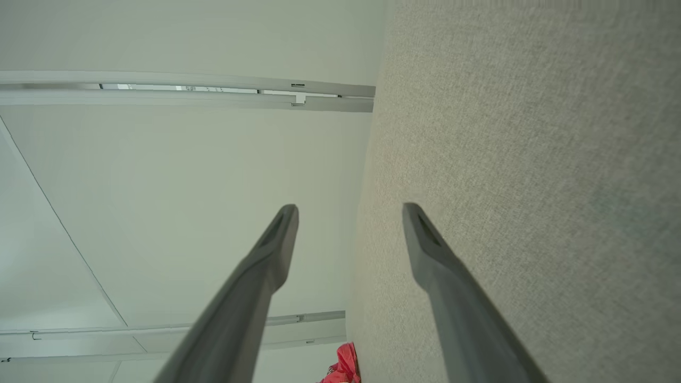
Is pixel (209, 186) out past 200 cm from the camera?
no
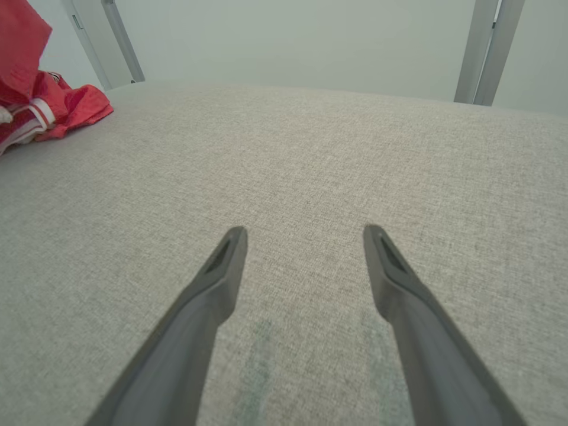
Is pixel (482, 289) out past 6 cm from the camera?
yes
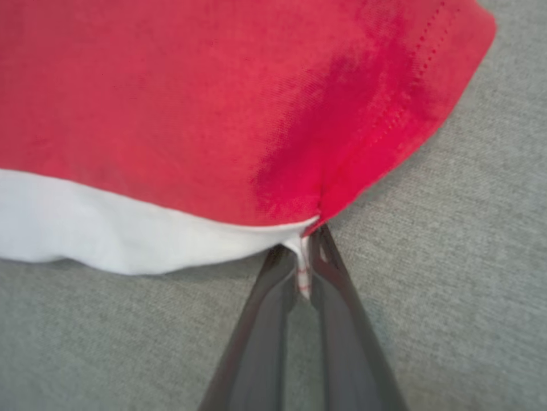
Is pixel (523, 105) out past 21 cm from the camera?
no
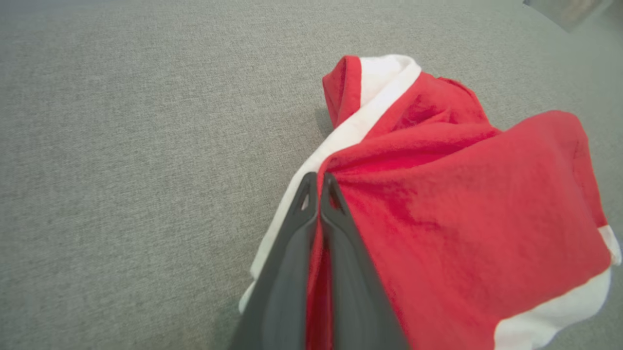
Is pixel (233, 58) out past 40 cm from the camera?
no
